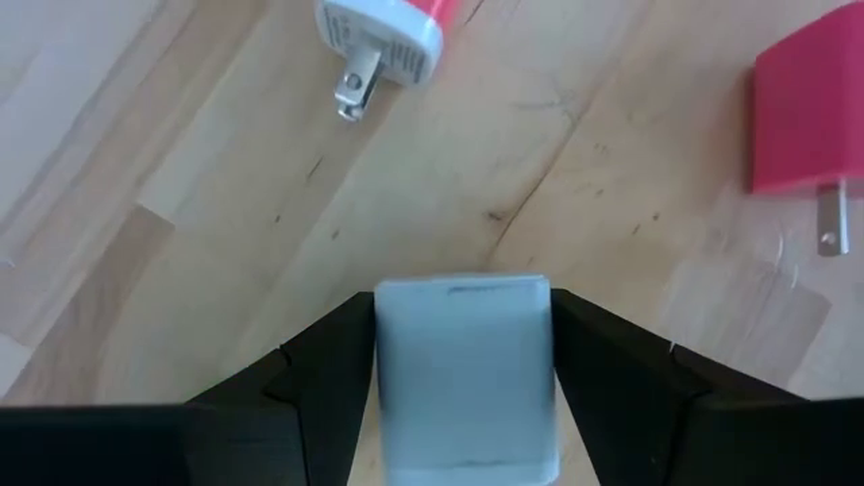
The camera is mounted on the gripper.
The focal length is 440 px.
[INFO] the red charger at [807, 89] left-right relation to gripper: right
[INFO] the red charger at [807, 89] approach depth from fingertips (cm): 1.3
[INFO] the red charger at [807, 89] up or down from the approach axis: up
